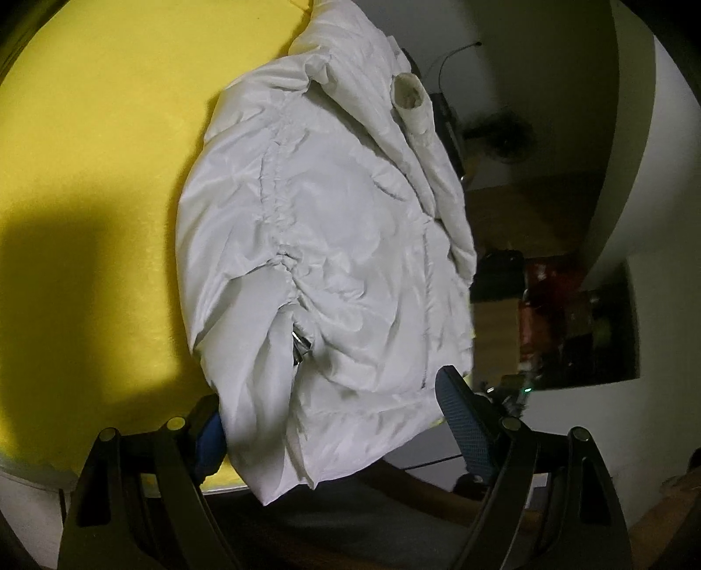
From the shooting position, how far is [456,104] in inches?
62.03

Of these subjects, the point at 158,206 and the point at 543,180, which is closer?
the point at 158,206

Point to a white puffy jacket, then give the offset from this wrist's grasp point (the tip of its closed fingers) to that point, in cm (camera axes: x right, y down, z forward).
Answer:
[324,228], offset (-1.4, -7.7, 4.1)

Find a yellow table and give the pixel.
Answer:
[97,184]

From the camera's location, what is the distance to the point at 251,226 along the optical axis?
119mm

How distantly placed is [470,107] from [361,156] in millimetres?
2112

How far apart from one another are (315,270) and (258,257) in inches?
1.81

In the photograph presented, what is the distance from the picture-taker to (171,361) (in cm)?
10.6

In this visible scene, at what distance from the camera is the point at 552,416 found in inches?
47.75

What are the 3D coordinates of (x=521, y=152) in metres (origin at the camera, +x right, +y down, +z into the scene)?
(1.332, -1.079, 1.516)

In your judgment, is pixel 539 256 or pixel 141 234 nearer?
pixel 141 234

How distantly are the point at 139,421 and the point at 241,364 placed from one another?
61mm

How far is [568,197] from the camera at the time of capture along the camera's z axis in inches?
73.36

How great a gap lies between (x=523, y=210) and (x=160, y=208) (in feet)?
9.26

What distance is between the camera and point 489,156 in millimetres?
2003

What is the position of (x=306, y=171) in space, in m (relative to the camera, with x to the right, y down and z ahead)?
(-0.026, -0.079, 0.160)

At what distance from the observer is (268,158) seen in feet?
0.42

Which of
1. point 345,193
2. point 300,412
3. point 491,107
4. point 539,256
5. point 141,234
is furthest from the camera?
point 539,256

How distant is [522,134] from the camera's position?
1374 millimetres
